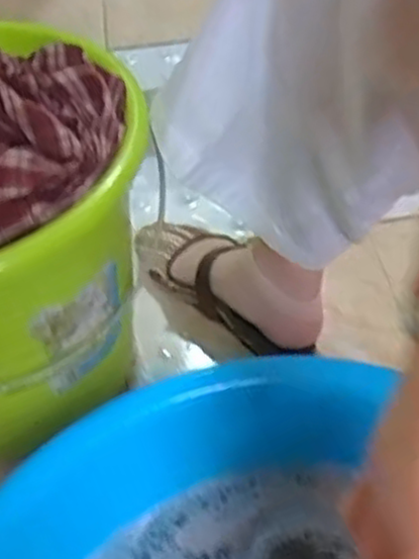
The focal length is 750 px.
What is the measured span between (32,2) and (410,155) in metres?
1.066

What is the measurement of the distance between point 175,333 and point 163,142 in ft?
0.913

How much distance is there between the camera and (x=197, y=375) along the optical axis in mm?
577

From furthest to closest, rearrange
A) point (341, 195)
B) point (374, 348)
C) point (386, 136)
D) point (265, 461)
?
point (374, 348) > point (265, 461) > point (341, 195) > point (386, 136)

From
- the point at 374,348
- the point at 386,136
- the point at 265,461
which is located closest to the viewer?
the point at 386,136

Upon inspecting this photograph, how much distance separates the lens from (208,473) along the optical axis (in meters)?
0.619

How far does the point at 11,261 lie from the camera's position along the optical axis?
1.585ft

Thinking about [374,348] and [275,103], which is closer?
[275,103]

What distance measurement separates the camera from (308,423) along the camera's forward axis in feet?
1.961

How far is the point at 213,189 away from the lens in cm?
61.6

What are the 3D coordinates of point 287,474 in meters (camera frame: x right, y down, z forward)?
(0.063, 0.154, 0.621)

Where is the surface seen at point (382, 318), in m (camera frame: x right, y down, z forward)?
(0.184, 0.040, 0.801)

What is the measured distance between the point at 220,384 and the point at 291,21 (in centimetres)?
27.2

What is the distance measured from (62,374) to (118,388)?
0.161 m

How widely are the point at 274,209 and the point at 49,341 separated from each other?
21.3 cm

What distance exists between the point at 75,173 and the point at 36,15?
3.241 feet

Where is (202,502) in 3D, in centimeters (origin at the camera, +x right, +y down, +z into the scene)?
(-0.5, 17.5, 62.0)

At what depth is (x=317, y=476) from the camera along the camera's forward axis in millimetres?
612

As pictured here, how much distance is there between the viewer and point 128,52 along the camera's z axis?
112.6 cm

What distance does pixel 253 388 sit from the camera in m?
0.589

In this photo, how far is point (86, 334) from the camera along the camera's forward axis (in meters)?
0.620

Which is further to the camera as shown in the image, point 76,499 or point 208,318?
point 208,318

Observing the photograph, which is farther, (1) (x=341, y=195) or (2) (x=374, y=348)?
(2) (x=374, y=348)
